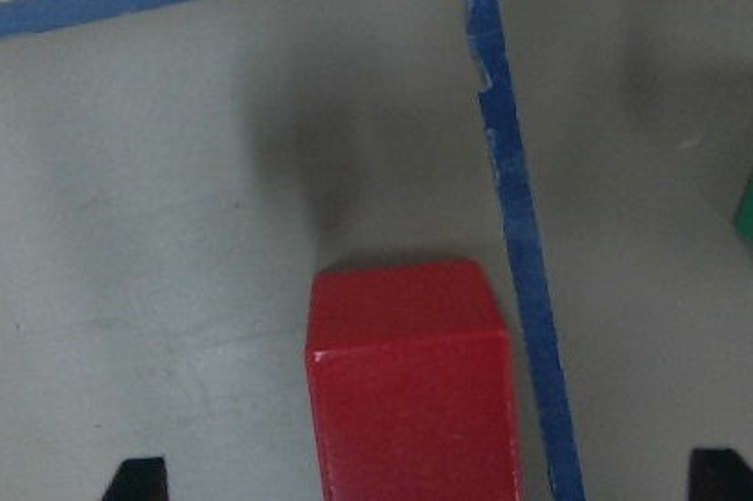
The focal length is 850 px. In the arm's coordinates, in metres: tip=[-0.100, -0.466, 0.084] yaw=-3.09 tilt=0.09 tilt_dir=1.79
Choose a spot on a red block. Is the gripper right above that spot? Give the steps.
Red block: pixel (410, 373)
Going straight down, the gripper lands at: (406, 373)
Offset right in the image ≈ 0.001 m
Offset up in the image ≈ 0.000 m
Image right, in the arm's axes = (cos(yaw), sin(yaw)) = (cos(-3.09), sin(-3.09)) = (-0.999, -0.052)
Image up, in the arm's axes = (-sin(yaw), cos(yaw)) = (0.052, -0.999)
Move = offset right × image right + offset up × image up = 0.001 × (-0.999, -0.052) + 0.000 × (0.052, -0.999) = (-0.001, 0.000) m
New position = tip + move = (-0.100, -0.466) + (-0.001, 0.000) = (-0.101, -0.466) m
Length of the move = √((-0.001)² + 0.000²) = 0.001 m
Lined up (within 0.02 m)? 0.001 < 0.02, so yes
